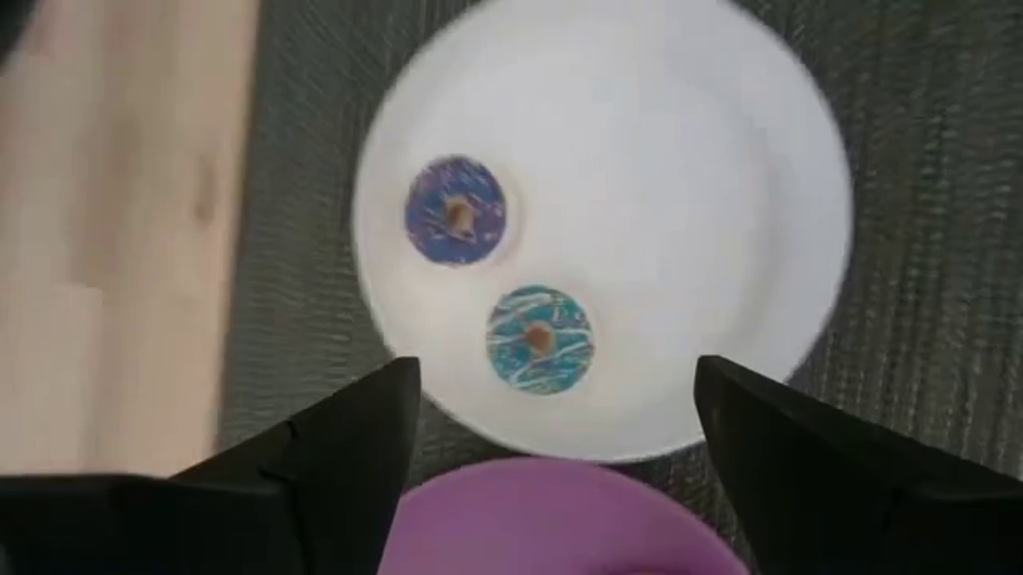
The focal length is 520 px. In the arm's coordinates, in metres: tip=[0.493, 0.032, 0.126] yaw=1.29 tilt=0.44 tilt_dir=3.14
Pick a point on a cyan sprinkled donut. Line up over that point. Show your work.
Cyan sprinkled donut: at (537, 328)
Spot straight below the gripper: (573, 359)
Gap right in the image ≈ -0.014 m
Gap up in the image ≈ 0.013 m
Image right, in the arm's axes = (cos(yaw), sin(yaw)) = (cos(1.29), sin(1.29)) = (0.277, 0.961)
Image up, in the arm's axes = (-sin(yaw), cos(yaw)) = (-0.961, 0.277)
Move = gap right * image right + gap up * image up = -0.014 * (0.277, 0.961) + 0.013 * (-0.961, 0.277) = (-0.016, -0.010) m
New position = tip + move = (0.493, 0.032) + (-0.016, -0.010) = (0.477, 0.022) m
Length of the move = sqrt((-0.016)^2 + (-0.010)^2) = 0.019 m
Lined up before the move (within 0.02 m)? 0.019 < 0.02, so yes
